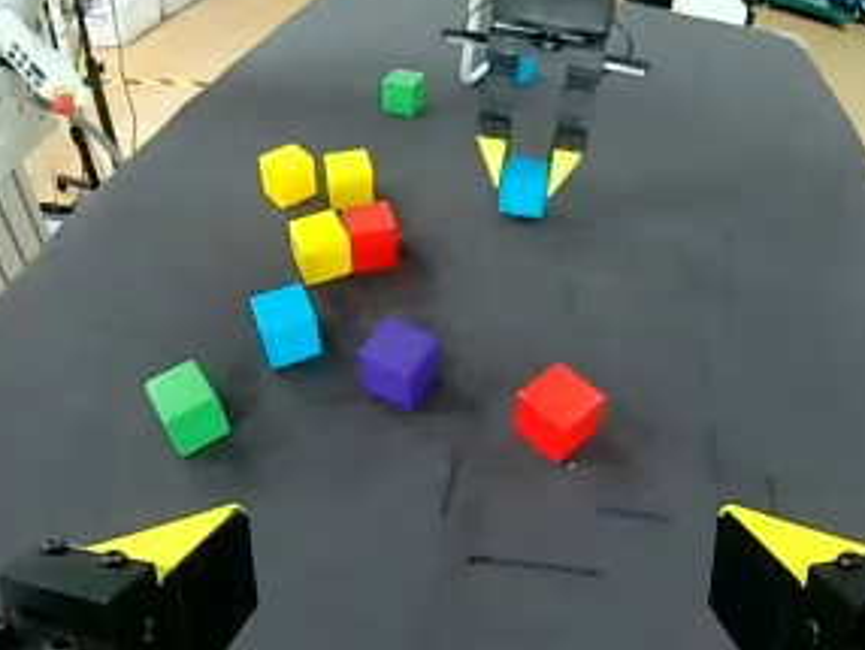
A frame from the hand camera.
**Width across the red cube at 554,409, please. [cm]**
A grasp on the red cube at 554,409 requires a jaw opening of about 4.2 cm.

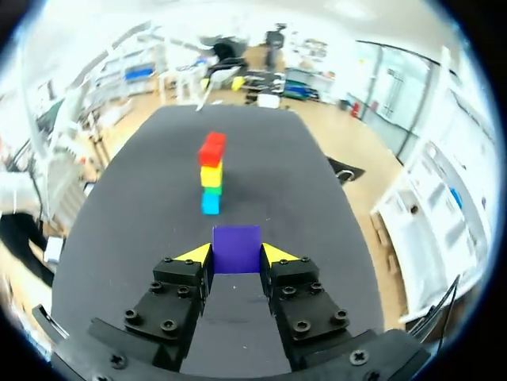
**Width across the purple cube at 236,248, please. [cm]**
A grasp on the purple cube at 236,248 requires a jaw opening of about 3.3 cm.

